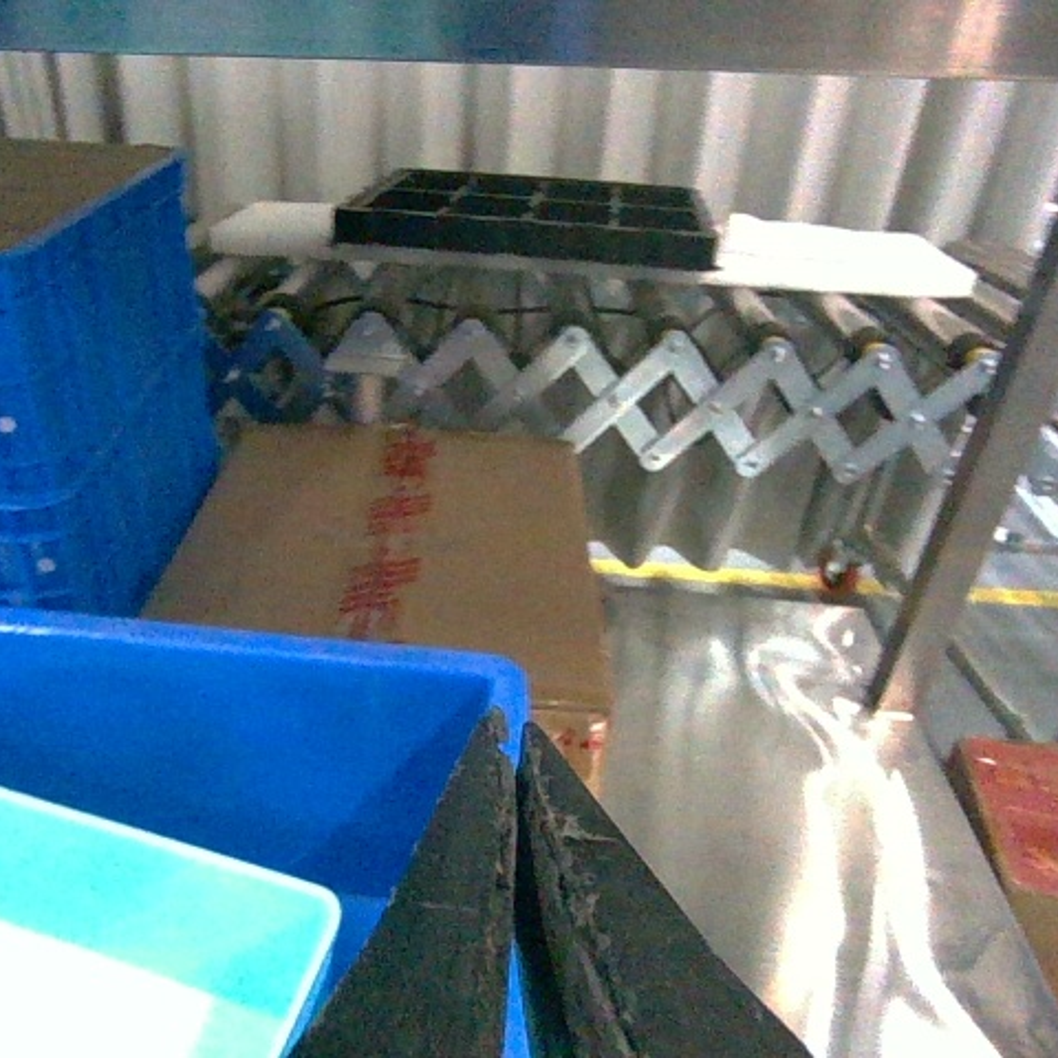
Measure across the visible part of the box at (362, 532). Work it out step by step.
Real span ≈ 39.9 cm
Opposite edges: (210, 494), (599, 592)
Span in the image = √((599 - 210)² + (592 - 494)²) = 401 px
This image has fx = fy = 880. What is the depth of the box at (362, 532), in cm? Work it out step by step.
Depth = focal length · real span / span in the image = 880 · 39.9 / 401 = 87.6 cm
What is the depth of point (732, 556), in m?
1.77
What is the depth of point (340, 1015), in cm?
6.1
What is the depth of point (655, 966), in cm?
6.5
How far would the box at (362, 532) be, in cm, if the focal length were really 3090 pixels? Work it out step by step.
Depth = focal length · real span / span in the image = 3090 · 39.9 / 401 = 307.5 cm
